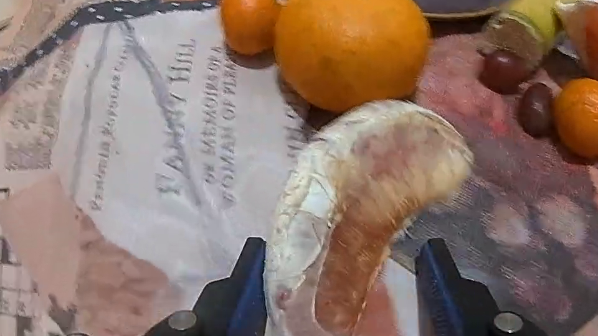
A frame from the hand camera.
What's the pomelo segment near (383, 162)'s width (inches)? I'd estimate 1.4 inches.
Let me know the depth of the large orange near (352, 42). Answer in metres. Its depth is about 0.127 metres.
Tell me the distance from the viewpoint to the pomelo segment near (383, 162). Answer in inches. Maybe 4.6 inches.
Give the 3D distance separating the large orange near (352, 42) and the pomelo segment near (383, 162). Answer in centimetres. approx 4.3 centimetres
